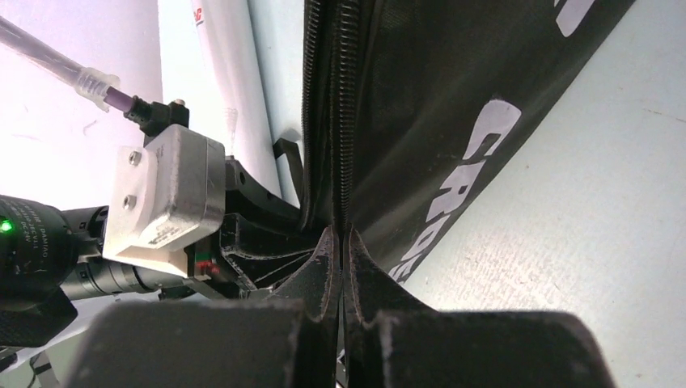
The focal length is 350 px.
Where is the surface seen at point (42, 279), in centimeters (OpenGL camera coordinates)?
(-14.7, -4.1, -16.7)

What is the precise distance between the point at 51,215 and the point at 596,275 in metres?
0.351

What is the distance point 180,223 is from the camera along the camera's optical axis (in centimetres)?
14.4

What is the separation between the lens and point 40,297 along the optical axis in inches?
6.72

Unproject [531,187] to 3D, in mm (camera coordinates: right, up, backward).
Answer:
(144, 5, -269)

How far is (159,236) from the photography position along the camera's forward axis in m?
0.155

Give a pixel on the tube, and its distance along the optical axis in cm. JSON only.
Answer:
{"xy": [235, 98], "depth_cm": 42.6}

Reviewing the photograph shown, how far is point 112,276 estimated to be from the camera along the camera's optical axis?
0.201 meters

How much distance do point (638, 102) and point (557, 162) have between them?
0.191 ft

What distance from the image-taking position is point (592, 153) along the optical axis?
23.7cm

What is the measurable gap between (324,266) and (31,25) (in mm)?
738

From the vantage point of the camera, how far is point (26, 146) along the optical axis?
0.627 meters

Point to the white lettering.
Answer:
(460,175)

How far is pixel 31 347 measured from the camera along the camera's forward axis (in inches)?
8.35

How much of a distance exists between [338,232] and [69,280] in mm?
174

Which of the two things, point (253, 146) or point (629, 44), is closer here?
point (629, 44)

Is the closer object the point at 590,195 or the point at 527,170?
the point at 590,195

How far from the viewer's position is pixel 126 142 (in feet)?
2.461

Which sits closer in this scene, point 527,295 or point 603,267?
point 603,267
